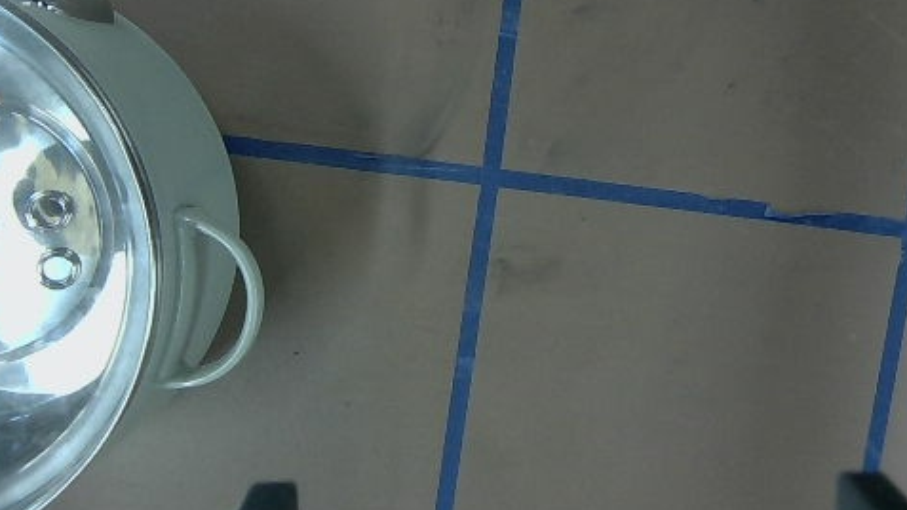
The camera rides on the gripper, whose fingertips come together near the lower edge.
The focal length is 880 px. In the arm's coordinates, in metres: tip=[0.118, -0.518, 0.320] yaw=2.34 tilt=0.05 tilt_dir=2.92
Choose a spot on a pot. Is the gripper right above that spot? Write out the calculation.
Pot: at (61, 246)
Spot straight below the gripper: (494, 239)
Gap right in the picture ≈ -0.193 m
Gap up in the picture ≈ 0.014 m
Picture right, in the arm's axes = (cos(yaw), sin(yaw)) = (cos(2.34), sin(2.34)) = (-0.696, 0.718)
Picture up, in the arm's axes = (-sin(yaw), cos(yaw)) = (-0.718, -0.696)
Move = gap right × picture right + gap up × picture up = -0.193 × (-0.696, 0.718) + 0.014 × (-0.718, -0.696) = (0.124, -0.148) m
Goal = tip + move = (0.118, -0.518) + (0.124, -0.148) = (0.242, -0.666) m
Distance to move = √(0.124² + (-0.148)²) = 0.193 m
Lined up (within 0.02 m)? 0.193 ≥ 0.02, so no
